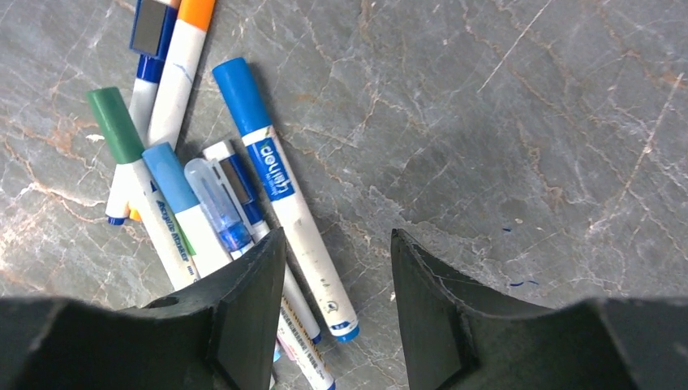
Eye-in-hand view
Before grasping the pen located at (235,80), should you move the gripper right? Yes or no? no
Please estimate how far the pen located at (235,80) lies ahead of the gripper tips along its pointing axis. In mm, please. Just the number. 49
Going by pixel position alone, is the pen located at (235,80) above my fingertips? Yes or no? yes
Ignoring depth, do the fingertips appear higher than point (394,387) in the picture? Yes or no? yes
